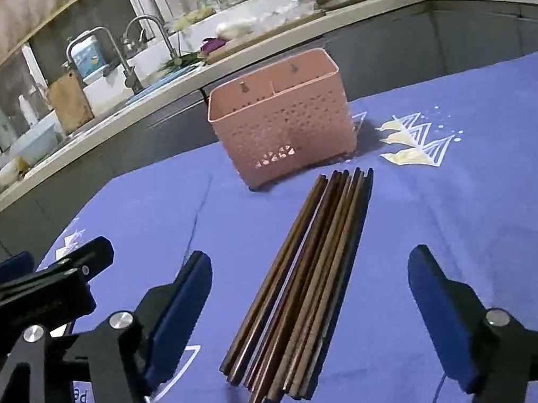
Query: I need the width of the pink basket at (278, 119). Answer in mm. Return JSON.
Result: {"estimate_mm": 156}
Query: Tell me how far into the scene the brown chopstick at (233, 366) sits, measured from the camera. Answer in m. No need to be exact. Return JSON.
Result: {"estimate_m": 0.22}
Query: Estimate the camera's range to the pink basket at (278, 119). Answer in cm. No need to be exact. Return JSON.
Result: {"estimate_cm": 37}
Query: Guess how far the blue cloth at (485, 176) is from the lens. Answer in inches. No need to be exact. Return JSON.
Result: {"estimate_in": 11}
